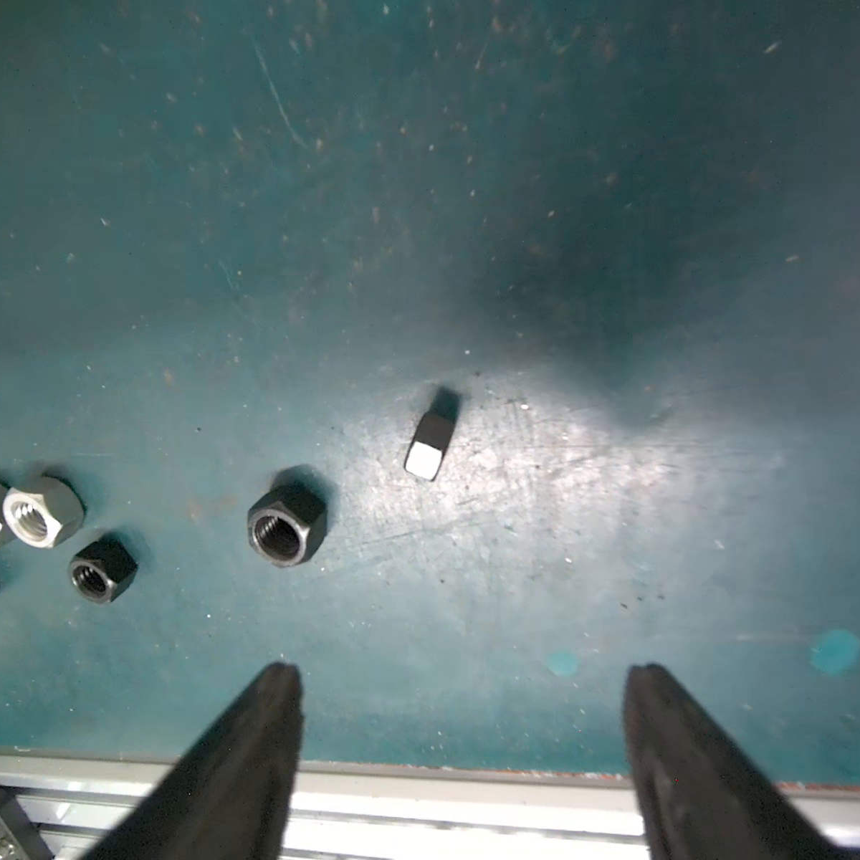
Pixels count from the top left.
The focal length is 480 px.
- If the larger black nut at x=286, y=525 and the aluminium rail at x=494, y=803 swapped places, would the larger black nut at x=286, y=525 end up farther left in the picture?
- no
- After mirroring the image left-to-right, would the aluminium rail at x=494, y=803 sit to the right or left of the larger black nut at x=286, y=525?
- left
